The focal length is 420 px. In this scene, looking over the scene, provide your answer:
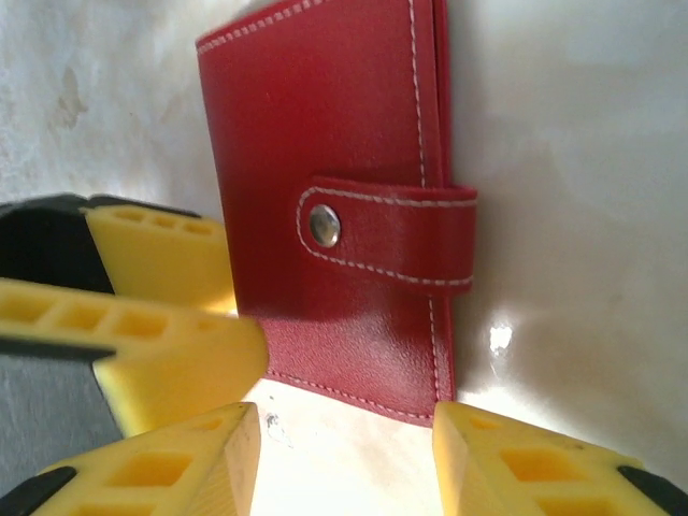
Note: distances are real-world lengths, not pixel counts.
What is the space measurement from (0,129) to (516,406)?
457 millimetres

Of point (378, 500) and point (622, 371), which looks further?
point (378, 500)

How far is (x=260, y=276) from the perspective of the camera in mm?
130

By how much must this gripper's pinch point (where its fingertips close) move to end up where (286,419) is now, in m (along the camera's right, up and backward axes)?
(-0.024, -0.029, -0.080)

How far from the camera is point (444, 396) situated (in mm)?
101

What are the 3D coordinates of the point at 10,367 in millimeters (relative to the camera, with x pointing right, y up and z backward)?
(-60, -19, -75)

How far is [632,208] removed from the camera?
0.075m

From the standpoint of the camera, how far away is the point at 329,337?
11.8 cm

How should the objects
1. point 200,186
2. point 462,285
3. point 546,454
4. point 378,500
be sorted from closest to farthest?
1. point 546,454
2. point 462,285
3. point 378,500
4. point 200,186

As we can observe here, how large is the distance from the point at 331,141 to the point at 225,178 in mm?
42

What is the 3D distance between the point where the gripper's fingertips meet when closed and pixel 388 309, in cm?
2.8

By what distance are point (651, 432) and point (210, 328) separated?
0.311 ft

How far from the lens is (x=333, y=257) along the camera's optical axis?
4.12 inches

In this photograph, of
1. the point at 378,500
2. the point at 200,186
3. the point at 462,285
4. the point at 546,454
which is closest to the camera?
the point at 546,454

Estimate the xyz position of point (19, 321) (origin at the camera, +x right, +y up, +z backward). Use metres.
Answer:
(-0.069, -0.013, -0.089)

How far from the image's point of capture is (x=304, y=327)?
0.405ft

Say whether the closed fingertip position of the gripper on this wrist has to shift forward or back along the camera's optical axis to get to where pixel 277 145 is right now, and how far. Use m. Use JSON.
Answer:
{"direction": "forward", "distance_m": 0.017}

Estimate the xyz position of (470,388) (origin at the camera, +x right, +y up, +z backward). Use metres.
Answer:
(0.032, -0.032, -0.109)

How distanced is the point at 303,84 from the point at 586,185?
66 mm

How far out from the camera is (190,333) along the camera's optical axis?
0.310ft

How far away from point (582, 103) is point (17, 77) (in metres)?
0.362

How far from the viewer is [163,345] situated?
8.8 cm

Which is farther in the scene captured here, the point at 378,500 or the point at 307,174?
the point at 378,500

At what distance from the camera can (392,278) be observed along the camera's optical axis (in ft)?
0.312

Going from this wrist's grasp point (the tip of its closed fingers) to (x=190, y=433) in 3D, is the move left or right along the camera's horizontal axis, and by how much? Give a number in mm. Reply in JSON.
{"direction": "left", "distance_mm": 28}
